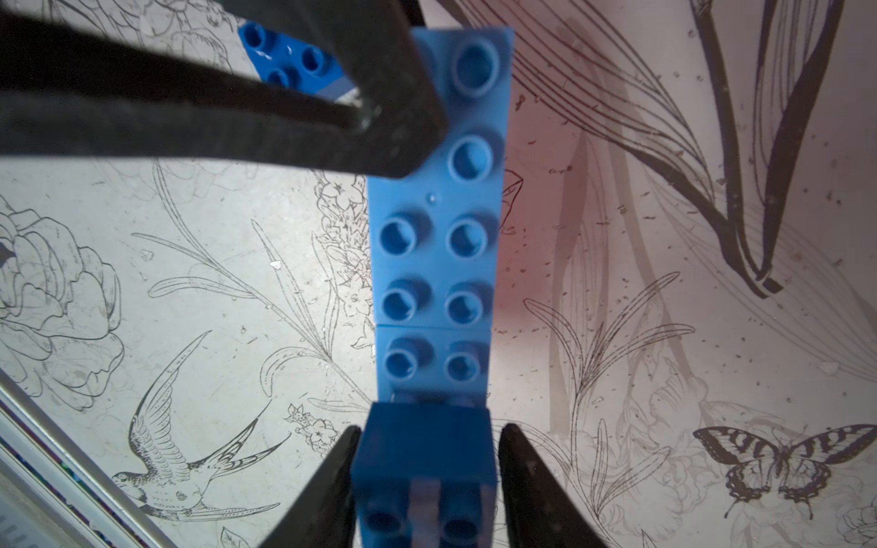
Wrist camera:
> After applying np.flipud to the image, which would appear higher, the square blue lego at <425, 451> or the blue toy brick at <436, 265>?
The square blue lego.
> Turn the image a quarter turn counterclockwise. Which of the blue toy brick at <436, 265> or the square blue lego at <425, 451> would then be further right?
The square blue lego.
